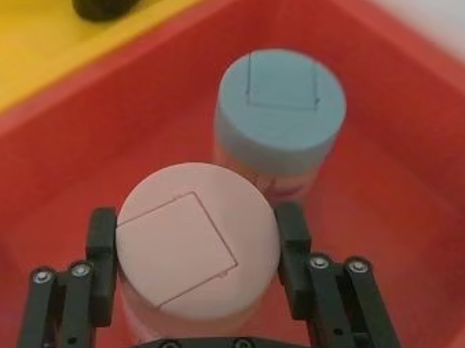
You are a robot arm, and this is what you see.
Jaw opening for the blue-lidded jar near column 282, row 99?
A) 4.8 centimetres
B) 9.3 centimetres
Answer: A
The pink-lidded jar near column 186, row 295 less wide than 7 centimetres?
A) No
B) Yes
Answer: B
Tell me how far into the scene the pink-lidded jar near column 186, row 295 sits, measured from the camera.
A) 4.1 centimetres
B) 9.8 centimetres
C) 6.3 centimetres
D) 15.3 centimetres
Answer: D
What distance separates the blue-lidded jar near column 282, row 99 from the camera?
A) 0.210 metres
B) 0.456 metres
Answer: A
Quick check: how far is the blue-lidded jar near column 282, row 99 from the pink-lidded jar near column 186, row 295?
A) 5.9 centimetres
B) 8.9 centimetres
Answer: B
